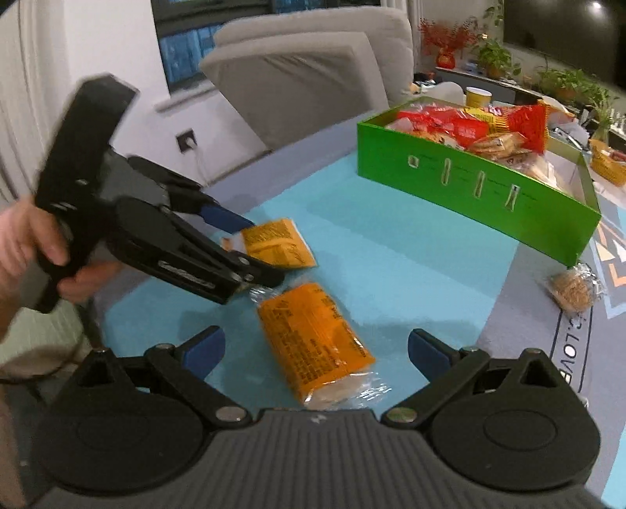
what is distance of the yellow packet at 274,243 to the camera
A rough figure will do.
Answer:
approx. 24 centimeters
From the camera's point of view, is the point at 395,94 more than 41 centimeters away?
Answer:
yes
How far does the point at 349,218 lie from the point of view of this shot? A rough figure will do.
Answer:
approx. 29 centimeters
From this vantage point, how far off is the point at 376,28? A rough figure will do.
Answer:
approx. 46 centimeters
